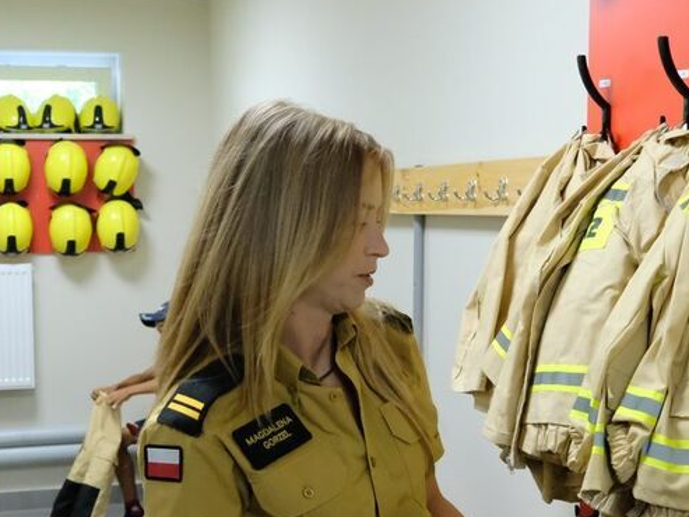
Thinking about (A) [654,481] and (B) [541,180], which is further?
(B) [541,180]

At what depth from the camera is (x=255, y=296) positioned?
132 cm

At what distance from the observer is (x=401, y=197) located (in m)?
3.86

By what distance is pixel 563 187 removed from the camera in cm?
244

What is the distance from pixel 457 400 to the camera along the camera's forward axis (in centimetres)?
351

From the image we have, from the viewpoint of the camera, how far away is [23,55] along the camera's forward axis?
6444 millimetres

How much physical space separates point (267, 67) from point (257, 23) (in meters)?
0.27

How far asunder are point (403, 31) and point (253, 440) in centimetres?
272

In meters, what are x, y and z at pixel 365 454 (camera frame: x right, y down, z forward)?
(0.03, 0.25, 1.39)

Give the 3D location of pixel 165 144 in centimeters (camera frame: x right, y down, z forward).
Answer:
(-105, -66, 658)

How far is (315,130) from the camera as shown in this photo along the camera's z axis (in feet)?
4.35

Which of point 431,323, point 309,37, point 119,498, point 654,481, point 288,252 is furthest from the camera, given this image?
point 119,498

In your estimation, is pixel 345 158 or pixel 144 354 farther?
pixel 144 354

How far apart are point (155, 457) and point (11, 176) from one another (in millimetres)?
5101

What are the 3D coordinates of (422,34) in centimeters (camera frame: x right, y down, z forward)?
(25, -72, 367)

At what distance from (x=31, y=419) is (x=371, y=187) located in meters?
5.45

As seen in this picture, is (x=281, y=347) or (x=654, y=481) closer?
(x=281, y=347)

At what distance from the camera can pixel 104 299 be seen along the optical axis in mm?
6492

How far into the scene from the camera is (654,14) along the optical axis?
2.40 meters

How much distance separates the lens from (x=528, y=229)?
2.43 meters

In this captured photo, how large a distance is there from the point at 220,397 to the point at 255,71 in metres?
4.48

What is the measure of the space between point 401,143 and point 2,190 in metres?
3.04

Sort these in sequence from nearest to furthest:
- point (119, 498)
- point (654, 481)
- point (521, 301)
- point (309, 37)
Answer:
1. point (654, 481)
2. point (521, 301)
3. point (309, 37)
4. point (119, 498)
